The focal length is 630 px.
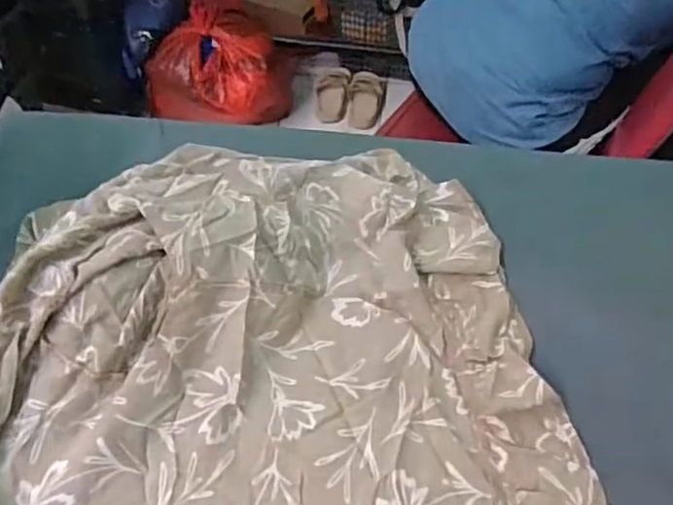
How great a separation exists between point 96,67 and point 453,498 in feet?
5.109

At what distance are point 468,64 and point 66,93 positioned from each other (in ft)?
3.484

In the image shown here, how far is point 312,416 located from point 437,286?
0.163m

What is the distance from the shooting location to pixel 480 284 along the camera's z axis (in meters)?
0.565

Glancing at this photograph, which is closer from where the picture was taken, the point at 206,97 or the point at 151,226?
the point at 151,226

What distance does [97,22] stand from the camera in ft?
5.225

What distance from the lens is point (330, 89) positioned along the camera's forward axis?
6.157 feet

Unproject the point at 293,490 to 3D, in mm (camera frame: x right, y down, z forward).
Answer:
(-32, 175, 460)

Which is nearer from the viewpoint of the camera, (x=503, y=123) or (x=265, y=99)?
(x=503, y=123)

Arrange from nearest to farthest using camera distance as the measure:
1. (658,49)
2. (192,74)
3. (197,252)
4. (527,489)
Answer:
(527,489), (197,252), (658,49), (192,74)

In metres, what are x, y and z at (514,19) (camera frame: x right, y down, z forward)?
(0.276, -0.360, 0.972)

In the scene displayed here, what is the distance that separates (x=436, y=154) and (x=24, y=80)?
113.4cm

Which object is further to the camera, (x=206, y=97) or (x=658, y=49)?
(x=206, y=97)

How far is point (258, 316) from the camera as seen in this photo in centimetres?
51.2

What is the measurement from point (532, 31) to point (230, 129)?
0.521 m

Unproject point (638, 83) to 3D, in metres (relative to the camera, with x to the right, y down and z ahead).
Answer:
(0.485, -0.272, 1.008)

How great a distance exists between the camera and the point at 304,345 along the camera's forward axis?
0.531 metres

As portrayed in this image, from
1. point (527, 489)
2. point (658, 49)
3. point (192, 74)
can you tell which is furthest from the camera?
point (192, 74)

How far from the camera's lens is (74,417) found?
0.482m

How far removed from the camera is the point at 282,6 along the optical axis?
197.3 centimetres

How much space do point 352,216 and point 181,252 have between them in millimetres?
176

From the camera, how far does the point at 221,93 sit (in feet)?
5.413

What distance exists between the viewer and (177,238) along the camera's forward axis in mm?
508
